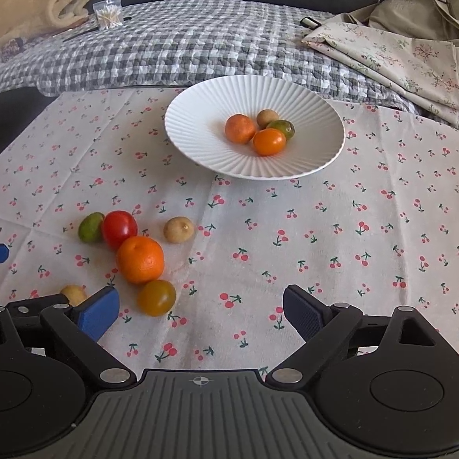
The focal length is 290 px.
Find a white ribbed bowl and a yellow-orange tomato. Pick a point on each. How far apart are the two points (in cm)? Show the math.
White ribbed bowl: pixel (194, 120), depth ≈ 35.7 cm
Yellow-orange tomato: pixel (156, 298), depth ≈ 23.0 cm
Gap across the image ≈ 18.9 cm
Depth gap = 35.7 − 23.0 = 12.7 cm
Distance = √(gap across the image² + depth gap²) = √(18.9² + 12.7²) = 22.8 cm
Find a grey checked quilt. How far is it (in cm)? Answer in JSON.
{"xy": [162, 49], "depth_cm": 47.1}
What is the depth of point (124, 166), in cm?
36.7
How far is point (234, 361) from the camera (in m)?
0.209
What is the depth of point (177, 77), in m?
0.461
